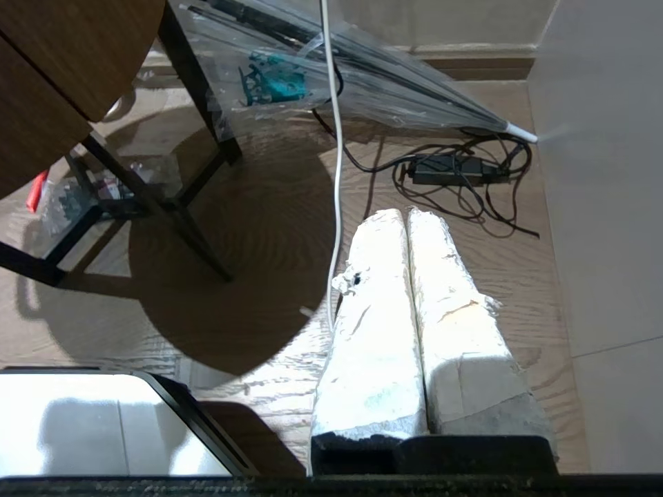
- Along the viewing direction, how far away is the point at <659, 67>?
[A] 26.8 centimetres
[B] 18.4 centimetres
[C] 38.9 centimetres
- C
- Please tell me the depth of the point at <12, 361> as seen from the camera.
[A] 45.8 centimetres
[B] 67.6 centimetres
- B
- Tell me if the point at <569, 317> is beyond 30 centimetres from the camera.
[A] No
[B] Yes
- B
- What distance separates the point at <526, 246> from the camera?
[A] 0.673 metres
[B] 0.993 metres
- A
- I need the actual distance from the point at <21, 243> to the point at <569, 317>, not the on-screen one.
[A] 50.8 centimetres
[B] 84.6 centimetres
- B
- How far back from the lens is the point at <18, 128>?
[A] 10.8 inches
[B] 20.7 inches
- A
